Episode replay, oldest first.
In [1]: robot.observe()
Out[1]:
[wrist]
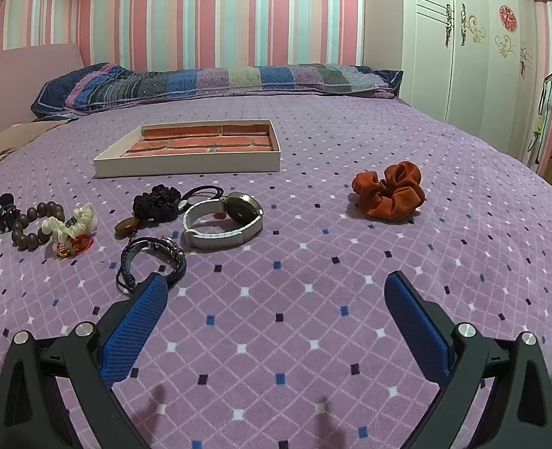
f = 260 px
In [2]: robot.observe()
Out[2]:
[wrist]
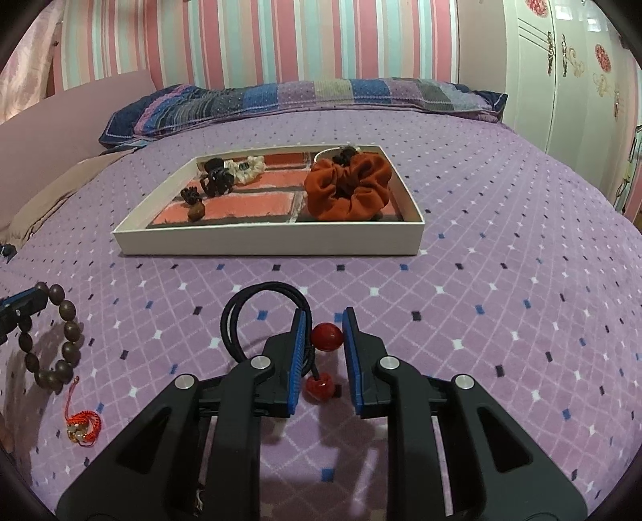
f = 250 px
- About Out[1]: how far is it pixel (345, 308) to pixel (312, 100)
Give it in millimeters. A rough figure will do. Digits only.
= 1069
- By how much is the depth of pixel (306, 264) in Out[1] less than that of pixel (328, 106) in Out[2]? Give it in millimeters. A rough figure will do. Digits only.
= 677
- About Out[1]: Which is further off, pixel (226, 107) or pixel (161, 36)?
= pixel (161, 36)
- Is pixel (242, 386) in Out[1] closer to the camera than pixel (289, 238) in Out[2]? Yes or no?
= Yes
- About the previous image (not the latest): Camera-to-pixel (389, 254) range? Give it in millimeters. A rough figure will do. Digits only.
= 238
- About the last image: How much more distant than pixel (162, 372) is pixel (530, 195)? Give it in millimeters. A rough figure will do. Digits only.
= 175
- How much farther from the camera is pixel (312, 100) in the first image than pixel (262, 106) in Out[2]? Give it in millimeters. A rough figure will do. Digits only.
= 148
